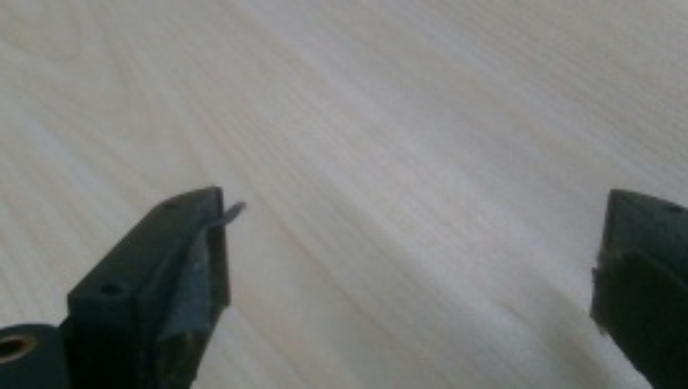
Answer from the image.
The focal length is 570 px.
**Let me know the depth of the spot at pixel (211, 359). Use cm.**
13.5 cm

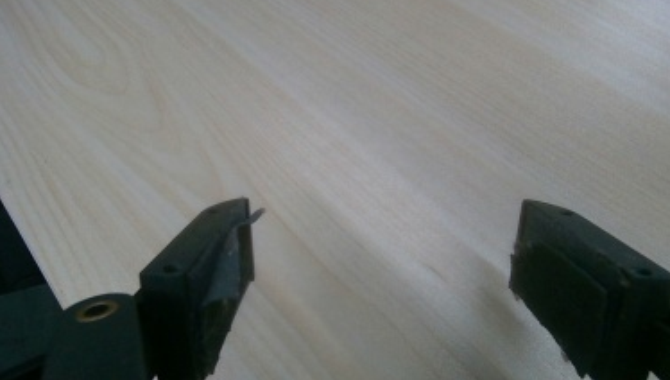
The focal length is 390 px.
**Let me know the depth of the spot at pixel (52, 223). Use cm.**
15.4 cm

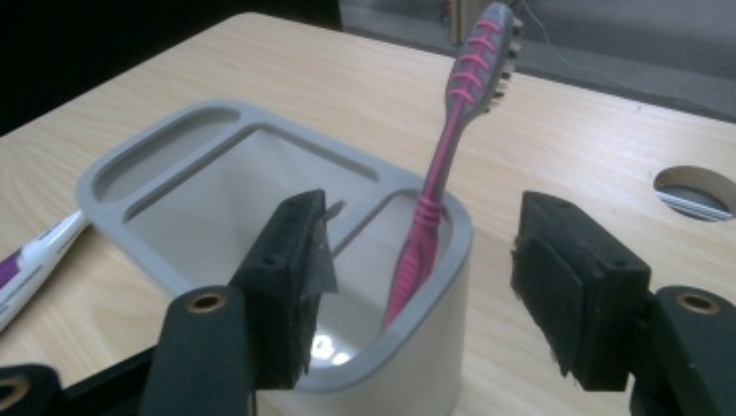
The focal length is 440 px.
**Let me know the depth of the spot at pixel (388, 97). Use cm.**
39.0 cm

